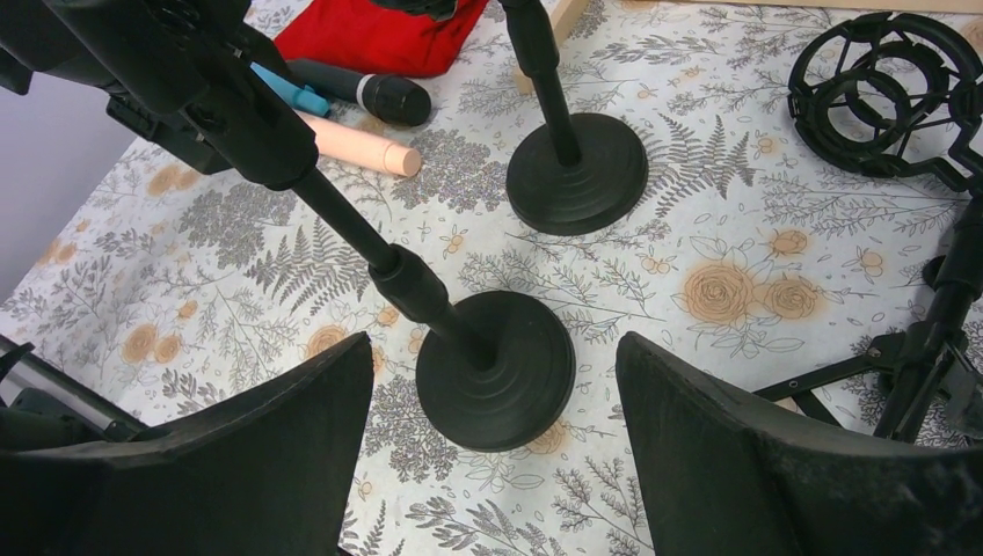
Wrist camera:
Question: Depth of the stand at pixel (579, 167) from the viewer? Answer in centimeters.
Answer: 37.2 cm

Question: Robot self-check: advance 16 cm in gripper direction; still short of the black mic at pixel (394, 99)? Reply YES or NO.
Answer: YES

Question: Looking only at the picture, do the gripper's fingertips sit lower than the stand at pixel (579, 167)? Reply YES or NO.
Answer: YES

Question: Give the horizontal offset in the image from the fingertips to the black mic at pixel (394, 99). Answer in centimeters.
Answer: left by 9.1 cm

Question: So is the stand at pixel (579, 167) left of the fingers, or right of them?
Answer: right

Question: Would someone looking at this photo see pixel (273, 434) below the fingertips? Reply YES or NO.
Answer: YES

